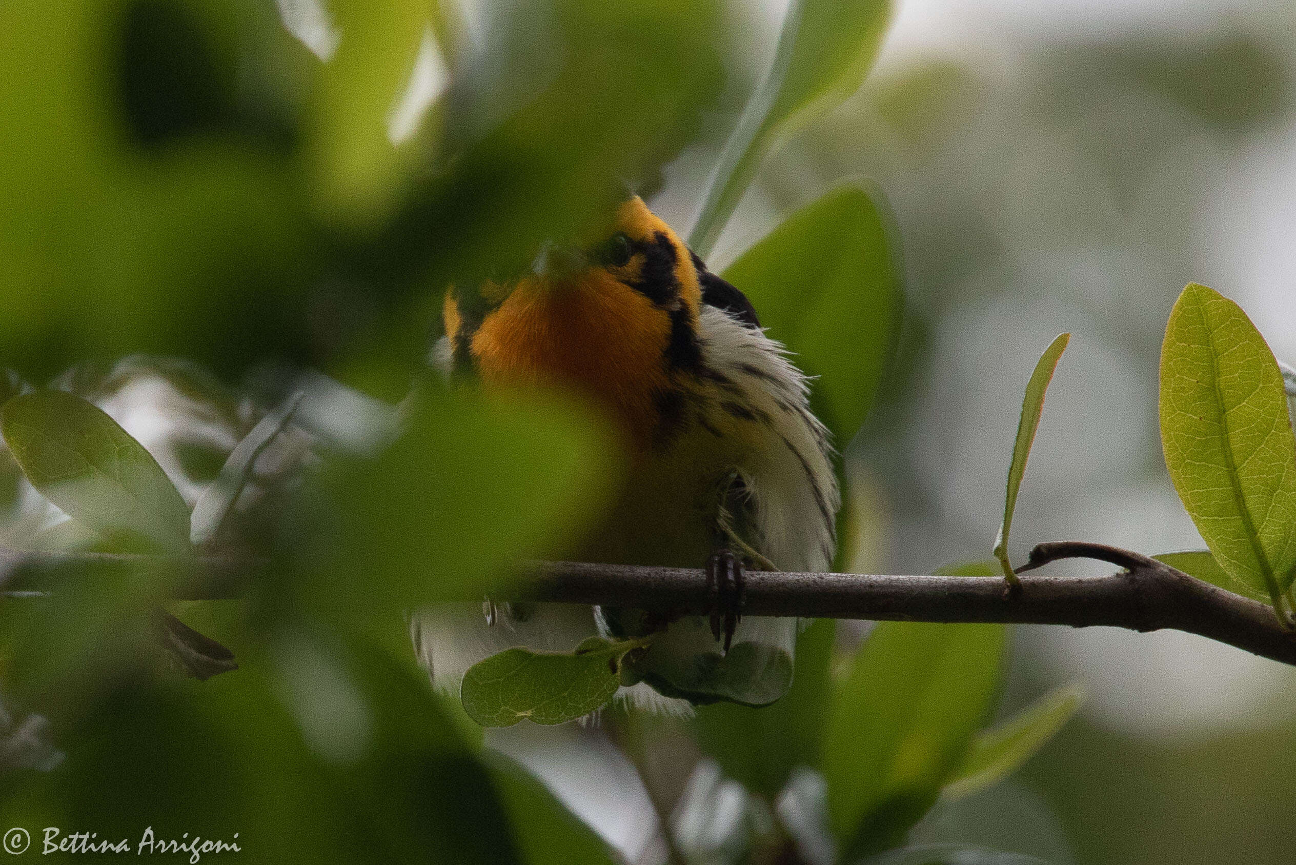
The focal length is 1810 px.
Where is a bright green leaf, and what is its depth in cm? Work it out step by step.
Pixel: (831, 298)
Opposite edges: (815, 202), (849, 441)
Size in the image = sqrt((849 - 815)**2 + (441 - 202)**2) = 241 px
Real size ~ 3.9 cm
Distance = focal length * real size / size in the image = 1810 * 3.9 / 241 = 29.3 cm
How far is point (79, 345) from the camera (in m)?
0.194
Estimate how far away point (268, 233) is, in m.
0.196
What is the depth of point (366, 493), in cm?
17.8
